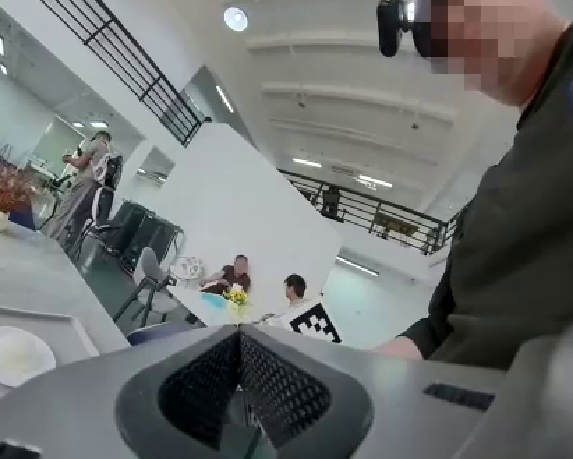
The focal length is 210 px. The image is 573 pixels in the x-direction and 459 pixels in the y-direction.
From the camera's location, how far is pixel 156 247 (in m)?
2.786

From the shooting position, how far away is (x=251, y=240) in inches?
123.64

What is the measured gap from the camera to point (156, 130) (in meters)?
3.491

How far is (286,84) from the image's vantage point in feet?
16.433

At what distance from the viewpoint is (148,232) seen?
2.765m

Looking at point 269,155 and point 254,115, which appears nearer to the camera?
point 254,115

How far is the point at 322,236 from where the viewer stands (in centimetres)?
301.1

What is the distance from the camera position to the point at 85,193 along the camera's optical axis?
157.3cm

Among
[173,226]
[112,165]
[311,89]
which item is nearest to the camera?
[112,165]

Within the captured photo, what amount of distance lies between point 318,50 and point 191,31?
2891mm

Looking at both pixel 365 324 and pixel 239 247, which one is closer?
pixel 239 247

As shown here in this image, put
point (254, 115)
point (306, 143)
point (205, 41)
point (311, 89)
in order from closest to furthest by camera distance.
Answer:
point (205, 41), point (311, 89), point (254, 115), point (306, 143)

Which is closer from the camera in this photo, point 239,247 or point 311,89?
point 239,247

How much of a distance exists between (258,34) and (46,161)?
6.456m

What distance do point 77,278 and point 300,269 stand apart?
258.3cm

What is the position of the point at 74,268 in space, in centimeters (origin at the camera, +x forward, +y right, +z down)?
(58.2, -85.0, 17.8)

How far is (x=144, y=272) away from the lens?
4.713ft

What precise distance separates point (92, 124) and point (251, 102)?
4415mm

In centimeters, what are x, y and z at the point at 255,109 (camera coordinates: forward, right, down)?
(579.4, -80.2, -364.7)

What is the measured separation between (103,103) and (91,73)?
63.1cm

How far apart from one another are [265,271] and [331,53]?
4.732 metres

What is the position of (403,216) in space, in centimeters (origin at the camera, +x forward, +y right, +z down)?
(472.5, 268.4, -26.4)

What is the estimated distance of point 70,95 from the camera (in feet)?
7.504
